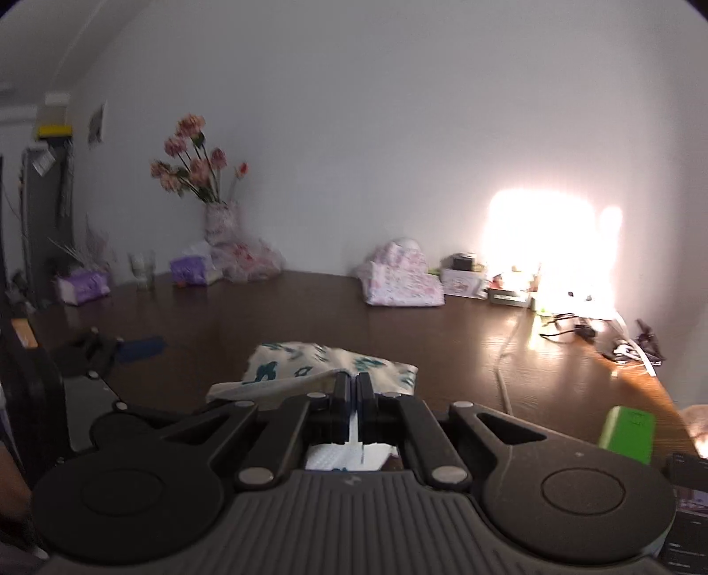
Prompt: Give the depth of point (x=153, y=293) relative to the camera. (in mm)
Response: Roughly 832mm from the viewpoint.

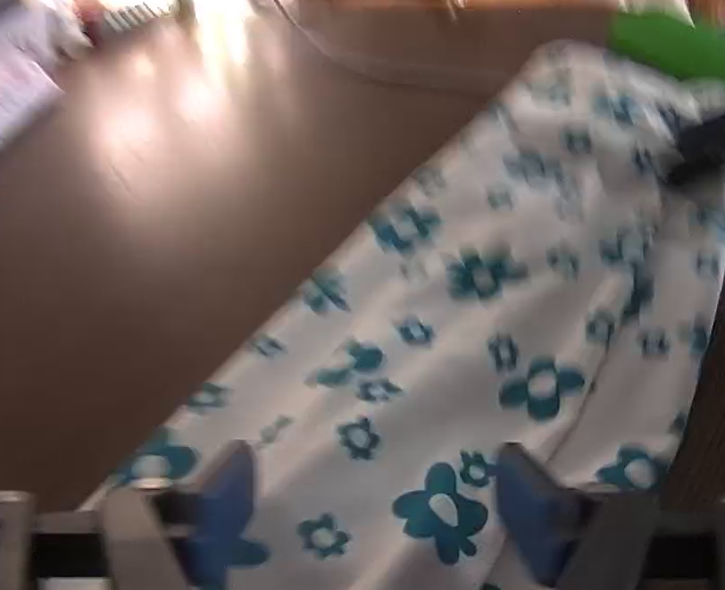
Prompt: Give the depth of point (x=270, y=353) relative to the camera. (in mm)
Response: Roughly 241mm from the viewpoint.

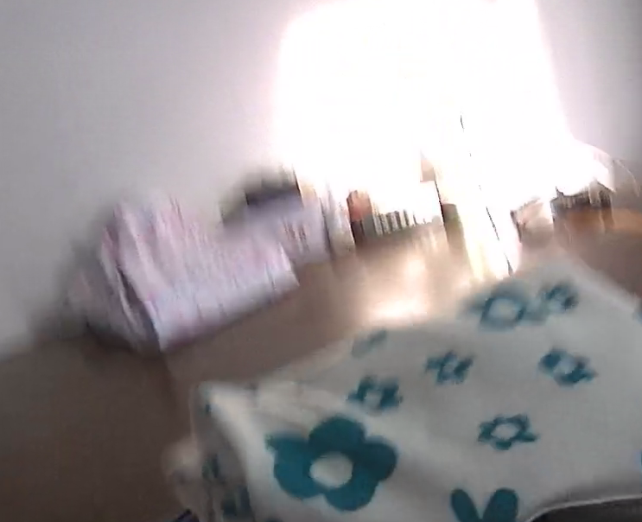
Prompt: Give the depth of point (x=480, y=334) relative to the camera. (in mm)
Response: Roughly 157mm from the viewpoint.

